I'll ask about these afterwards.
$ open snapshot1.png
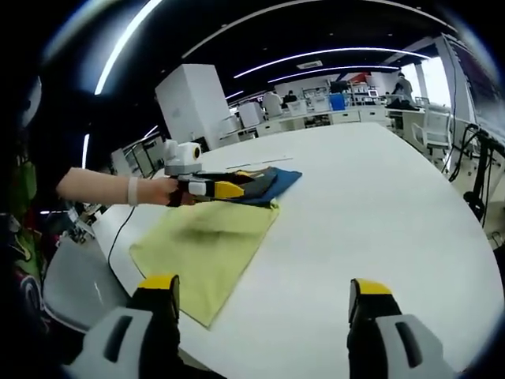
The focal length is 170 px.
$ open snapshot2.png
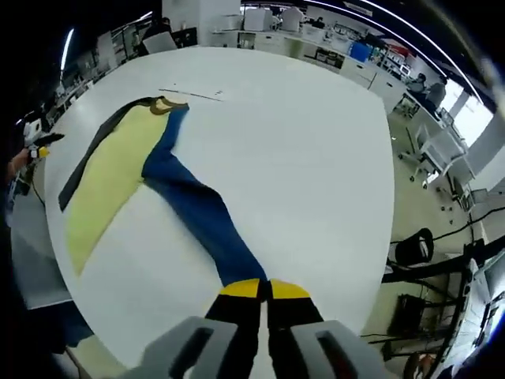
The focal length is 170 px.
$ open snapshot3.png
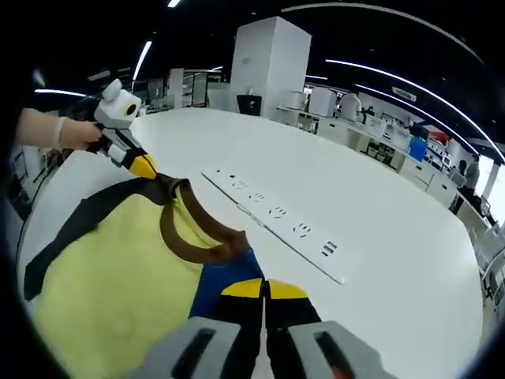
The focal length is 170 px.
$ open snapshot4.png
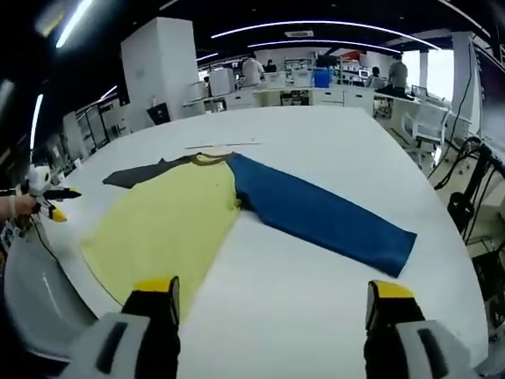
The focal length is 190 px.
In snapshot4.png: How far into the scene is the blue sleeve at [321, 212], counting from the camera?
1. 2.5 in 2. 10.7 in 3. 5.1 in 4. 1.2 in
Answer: 2
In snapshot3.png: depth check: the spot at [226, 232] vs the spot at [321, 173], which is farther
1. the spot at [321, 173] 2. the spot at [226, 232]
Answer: 1
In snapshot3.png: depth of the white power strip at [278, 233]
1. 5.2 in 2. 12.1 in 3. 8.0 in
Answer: 3
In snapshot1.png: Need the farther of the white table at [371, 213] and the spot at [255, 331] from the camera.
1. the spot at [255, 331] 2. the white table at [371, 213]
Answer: 2
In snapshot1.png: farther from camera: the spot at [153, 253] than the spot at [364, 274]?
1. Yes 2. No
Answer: 1
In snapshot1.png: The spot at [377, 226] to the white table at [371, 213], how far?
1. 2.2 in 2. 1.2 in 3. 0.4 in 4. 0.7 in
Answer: 2
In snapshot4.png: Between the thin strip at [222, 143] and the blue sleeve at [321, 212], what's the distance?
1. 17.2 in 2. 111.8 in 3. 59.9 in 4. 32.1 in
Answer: 1
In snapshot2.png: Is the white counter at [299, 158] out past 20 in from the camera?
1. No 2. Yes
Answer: 1
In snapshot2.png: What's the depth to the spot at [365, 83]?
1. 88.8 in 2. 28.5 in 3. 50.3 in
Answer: 3
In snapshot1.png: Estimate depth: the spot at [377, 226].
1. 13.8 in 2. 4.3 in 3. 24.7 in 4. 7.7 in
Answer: 4
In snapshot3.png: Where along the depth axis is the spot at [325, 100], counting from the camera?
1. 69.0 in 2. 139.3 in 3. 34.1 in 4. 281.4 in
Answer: 1
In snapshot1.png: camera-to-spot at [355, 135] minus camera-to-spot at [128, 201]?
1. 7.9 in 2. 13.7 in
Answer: 2
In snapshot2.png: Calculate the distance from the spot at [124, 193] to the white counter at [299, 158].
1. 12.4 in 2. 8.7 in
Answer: 1
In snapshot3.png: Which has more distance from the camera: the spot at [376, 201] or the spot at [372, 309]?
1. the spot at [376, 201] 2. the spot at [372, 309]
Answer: 1
